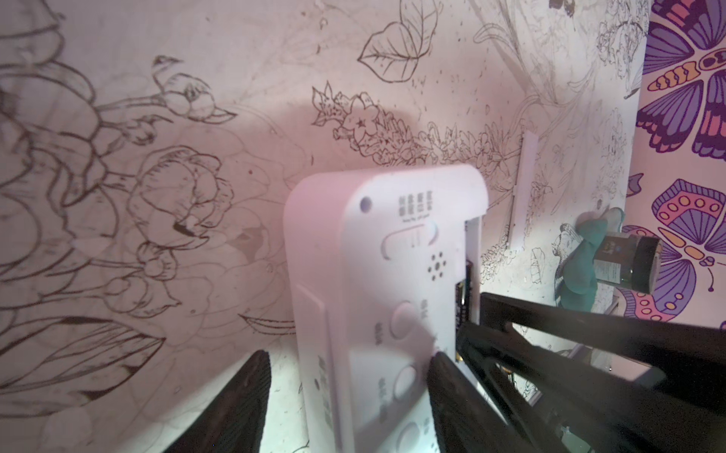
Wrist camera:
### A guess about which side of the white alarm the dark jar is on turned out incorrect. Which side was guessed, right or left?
left

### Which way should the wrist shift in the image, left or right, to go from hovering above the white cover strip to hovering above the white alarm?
left

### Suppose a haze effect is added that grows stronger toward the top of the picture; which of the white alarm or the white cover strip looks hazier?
the white cover strip

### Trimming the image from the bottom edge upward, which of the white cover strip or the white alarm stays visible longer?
the white cover strip

